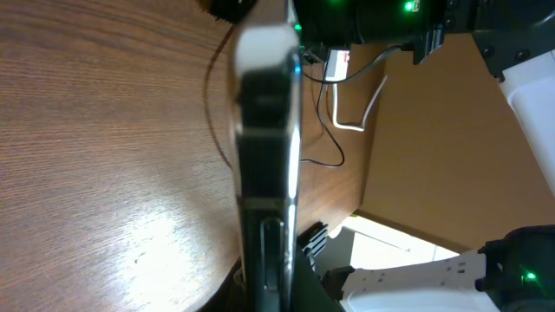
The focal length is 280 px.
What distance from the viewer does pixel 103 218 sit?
247mm

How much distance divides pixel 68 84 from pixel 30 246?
4.86 inches

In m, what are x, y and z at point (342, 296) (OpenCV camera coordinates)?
(0.094, 0.204, 0.406)

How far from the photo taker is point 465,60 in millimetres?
731

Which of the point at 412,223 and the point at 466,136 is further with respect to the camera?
the point at 412,223

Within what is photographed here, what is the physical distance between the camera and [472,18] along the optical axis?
177 millimetres

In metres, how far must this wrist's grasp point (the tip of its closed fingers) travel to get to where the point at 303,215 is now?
0.507

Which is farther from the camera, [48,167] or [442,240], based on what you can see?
[442,240]

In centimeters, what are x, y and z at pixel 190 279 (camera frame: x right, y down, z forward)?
(-11.0, 15.4, 35.1)

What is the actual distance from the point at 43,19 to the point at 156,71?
0.285ft

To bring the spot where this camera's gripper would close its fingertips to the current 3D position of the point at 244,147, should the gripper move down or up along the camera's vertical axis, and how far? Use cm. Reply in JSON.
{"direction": "up", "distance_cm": 3.5}

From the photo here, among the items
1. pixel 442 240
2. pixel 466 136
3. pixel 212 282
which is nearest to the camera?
pixel 212 282

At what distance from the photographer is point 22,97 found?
7.37 inches

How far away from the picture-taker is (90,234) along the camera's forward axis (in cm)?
24.0

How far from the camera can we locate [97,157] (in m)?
0.233

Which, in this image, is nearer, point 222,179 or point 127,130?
point 127,130

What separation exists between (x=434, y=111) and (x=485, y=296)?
63.1 centimetres

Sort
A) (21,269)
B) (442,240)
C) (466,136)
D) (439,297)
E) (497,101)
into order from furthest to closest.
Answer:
1. (442,240)
2. (466,136)
3. (497,101)
4. (439,297)
5. (21,269)

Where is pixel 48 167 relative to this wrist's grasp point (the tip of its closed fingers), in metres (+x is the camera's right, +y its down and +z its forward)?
(-0.169, -0.025, 0.111)

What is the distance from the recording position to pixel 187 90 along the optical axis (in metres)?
0.294

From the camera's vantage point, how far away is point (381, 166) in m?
0.905

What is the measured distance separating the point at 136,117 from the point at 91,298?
0.169 m

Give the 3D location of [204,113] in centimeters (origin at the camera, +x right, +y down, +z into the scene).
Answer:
(-8.3, -4.9, 31.8)

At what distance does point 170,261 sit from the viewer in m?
0.319

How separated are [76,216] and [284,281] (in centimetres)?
23.7

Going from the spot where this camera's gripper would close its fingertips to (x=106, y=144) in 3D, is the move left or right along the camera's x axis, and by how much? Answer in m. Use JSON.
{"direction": "left", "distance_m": 0.144}

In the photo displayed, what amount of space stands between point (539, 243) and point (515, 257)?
25 mm
